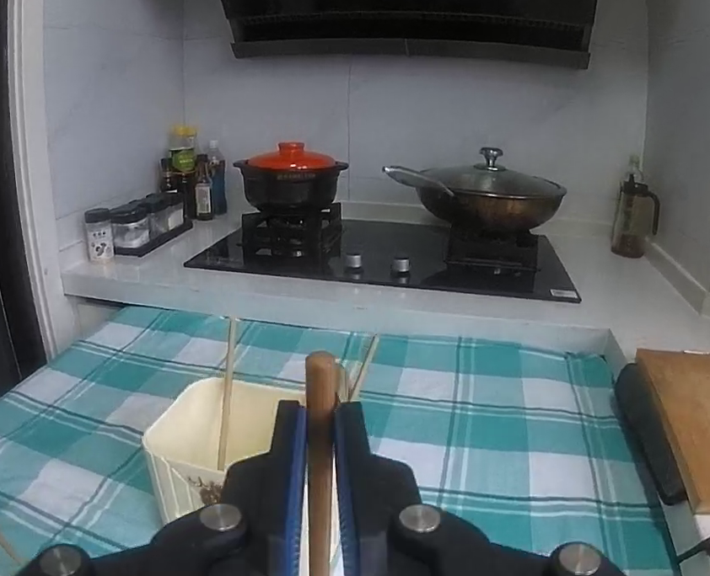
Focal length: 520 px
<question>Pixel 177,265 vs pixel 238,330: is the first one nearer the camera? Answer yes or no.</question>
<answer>No</answer>
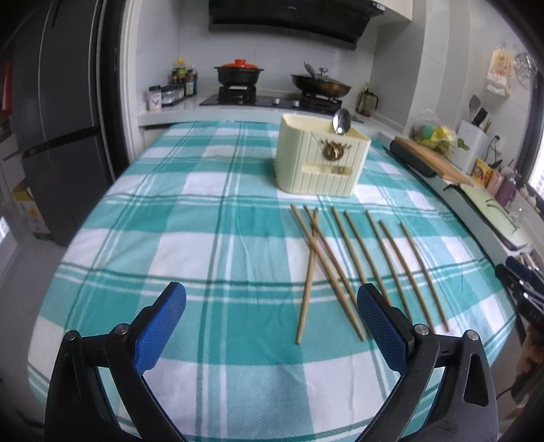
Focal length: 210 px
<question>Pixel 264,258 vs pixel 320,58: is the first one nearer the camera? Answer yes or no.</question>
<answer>Yes</answer>
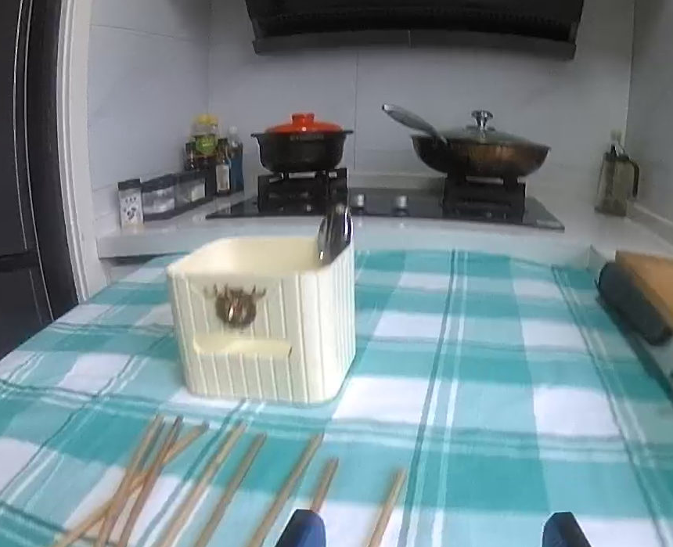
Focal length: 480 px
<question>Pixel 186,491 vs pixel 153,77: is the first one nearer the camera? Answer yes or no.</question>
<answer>Yes</answer>
